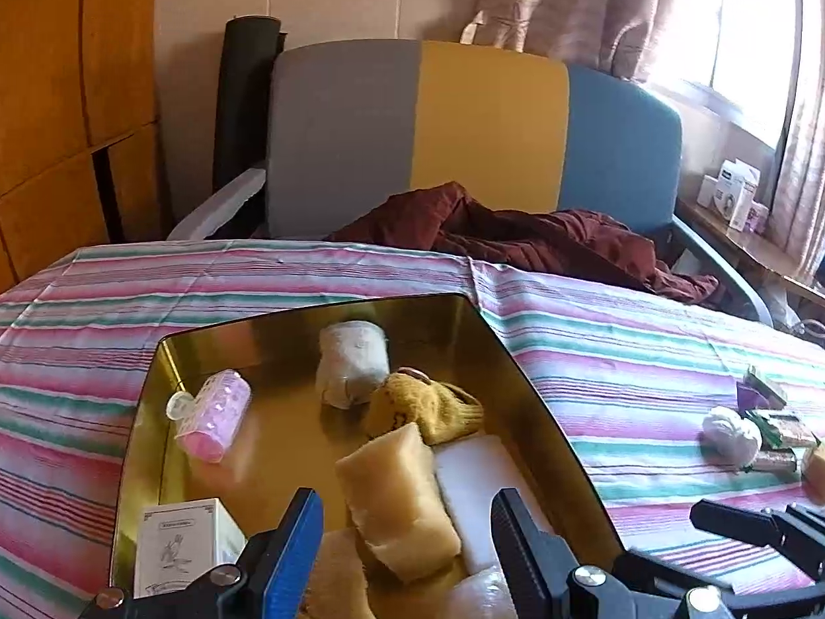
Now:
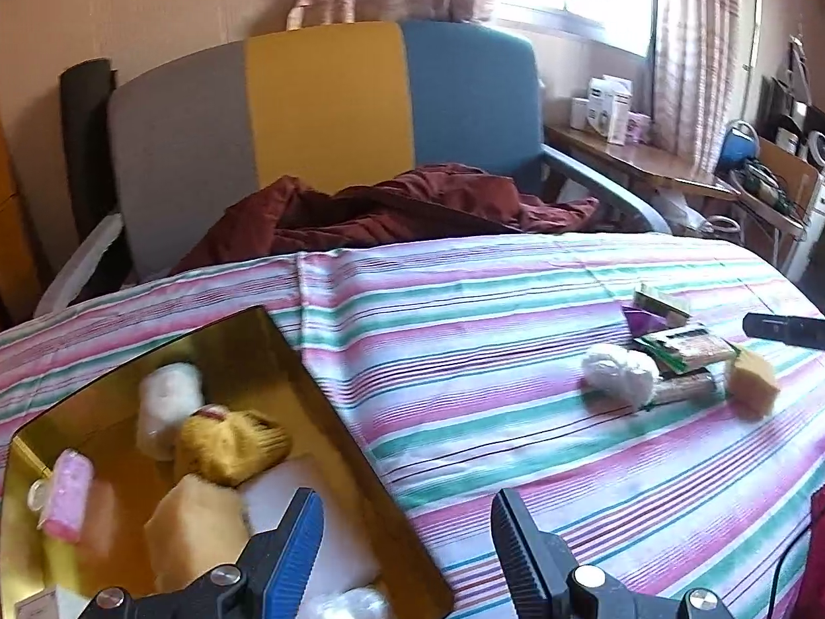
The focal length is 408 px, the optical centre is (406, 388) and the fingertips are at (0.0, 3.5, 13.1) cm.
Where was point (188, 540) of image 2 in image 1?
[408, 483]
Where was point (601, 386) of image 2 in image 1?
[717, 442]
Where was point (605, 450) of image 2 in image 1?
[714, 494]
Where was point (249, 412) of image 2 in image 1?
[447, 385]
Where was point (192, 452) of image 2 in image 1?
[400, 405]
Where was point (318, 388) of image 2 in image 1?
[527, 382]
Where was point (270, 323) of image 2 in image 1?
[474, 312]
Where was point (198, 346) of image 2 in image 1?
[382, 313]
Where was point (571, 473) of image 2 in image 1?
[688, 505]
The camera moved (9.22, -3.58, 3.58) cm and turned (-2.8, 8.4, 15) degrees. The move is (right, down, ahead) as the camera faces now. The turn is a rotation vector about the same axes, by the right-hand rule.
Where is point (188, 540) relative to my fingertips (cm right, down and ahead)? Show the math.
Match in image 1: (408, 483)
Lens distortion: too large to triangulate
Depth by eye: about 17.3 cm
Right of the camera: about -10.9 cm
Down from the camera: about 7.6 cm
From the fingertips = (right, down, depth) - fingertips = (-10.9, 7.6, 17.3) - (0.0, 3.5, 13.1) = (-10.9, 4.1, 4.2) cm
Between the fingers? no
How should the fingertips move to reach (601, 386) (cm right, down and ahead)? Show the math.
Match in image 1: (717, 442)
Lens distortion: too large to triangulate
Depth by eye: about 31.5 cm
Right of the camera: about 16.4 cm
Down from the camera: about -0.2 cm
From the fingertips = (right, down, depth) - fingertips = (16.4, -0.2, 31.5) - (0.0, 3.5, 13.1) = (16.4, -3.7, 18.4) cm
Between the fingers? no
